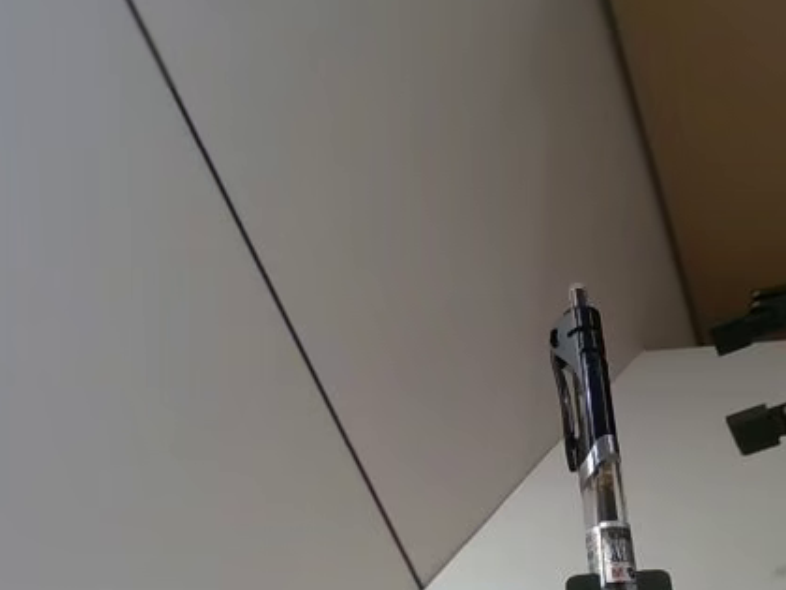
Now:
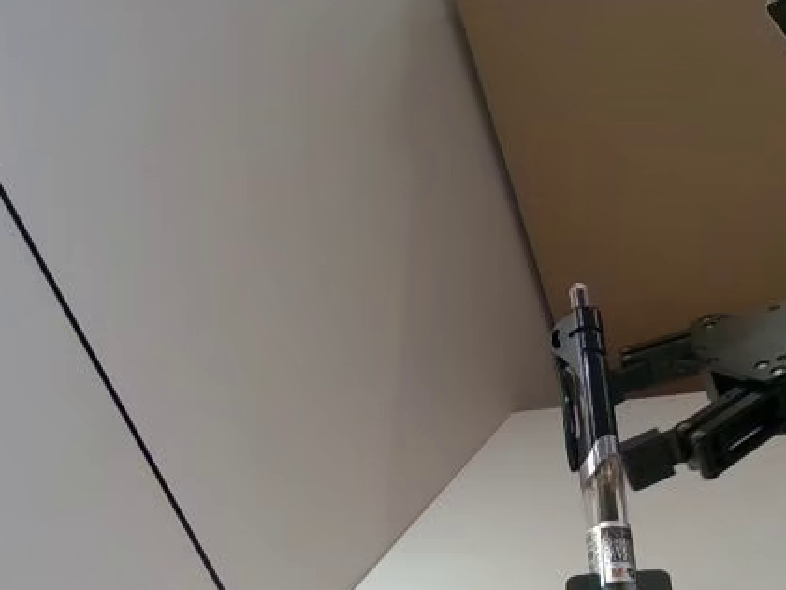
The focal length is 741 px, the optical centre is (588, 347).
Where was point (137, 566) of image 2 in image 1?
[309, 476]
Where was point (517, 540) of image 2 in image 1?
[644, 474]
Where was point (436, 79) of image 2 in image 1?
[572, 17]
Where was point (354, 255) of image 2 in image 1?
[494, 194]
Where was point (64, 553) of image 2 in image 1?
[251, 460]
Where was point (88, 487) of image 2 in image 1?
[269, 404]
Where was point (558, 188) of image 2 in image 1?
[691, 127]
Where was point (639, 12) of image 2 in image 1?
out of view
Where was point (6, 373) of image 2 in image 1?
[203, 299]
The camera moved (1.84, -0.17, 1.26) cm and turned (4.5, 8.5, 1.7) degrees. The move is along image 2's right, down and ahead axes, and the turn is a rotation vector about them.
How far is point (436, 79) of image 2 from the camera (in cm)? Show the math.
In image 1: (572, 17)
Lens distortion: small
Corrected for the turn = (572, 17) rotated by (-4.5, -8.5, -1.7) degrees = (454, 82)
Shift in x = 454 - 436 = 18 px
Pixels from centre = 454 - 588 = -134 px
Depth = (focal length * move right - pixels from centre * move ahead) / shift = (741 * 1.84 - (-134) * 1.26) / 18 = (1363.44 - (-168.84)) / 18 = 1532.28 / 18 = 85.1 cm
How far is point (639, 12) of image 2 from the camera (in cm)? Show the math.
In image 1: out of view, so can't triangulate
Depth ≈ 78.0 cm
